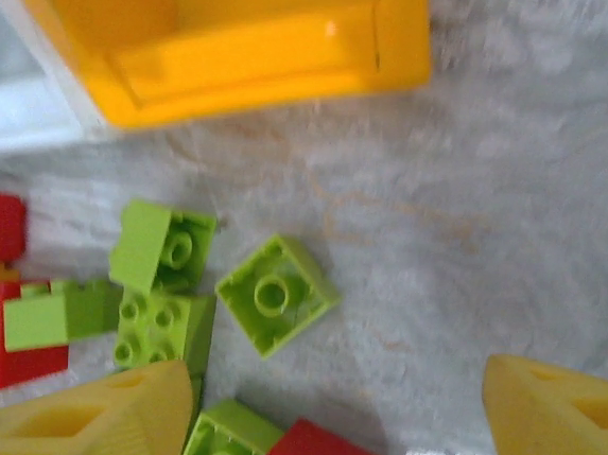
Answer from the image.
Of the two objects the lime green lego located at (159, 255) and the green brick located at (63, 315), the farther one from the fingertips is the green brick.
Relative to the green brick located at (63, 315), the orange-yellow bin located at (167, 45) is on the right in the image.
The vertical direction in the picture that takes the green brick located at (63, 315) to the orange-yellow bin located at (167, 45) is up.
